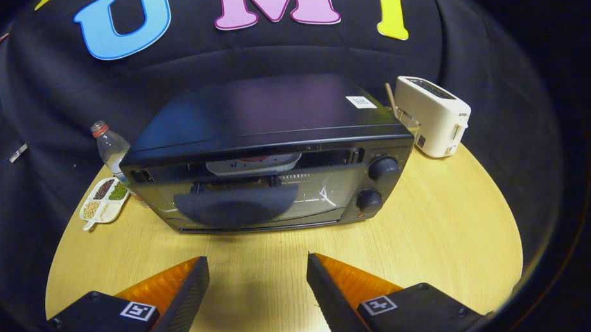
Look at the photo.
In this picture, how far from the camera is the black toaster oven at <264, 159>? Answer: 17.0 cm
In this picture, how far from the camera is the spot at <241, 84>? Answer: 28.1 cm
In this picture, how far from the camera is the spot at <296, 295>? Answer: 20.5 cm
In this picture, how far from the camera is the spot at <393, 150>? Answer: 17.8 cm
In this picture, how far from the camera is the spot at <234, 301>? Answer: 19.1 cm
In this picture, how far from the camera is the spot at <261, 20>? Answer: 46.7 cm
